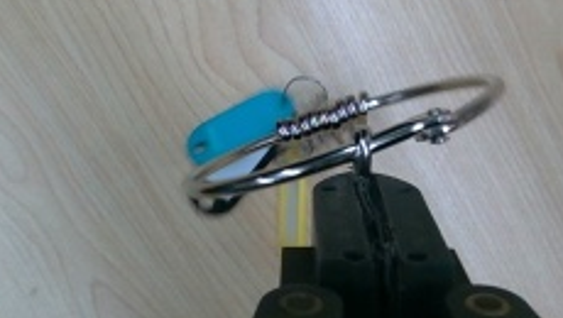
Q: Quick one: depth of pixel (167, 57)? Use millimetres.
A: The camera is 226 millimetres from pixel (167, 57).
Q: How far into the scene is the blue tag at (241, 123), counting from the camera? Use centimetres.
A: Around 22.5 centimetres.
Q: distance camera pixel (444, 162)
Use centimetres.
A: Depth: 22.4 centimetres.
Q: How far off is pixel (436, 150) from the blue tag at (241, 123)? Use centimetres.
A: Looks like 8.4 centimetres.
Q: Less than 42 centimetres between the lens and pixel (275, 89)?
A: yes
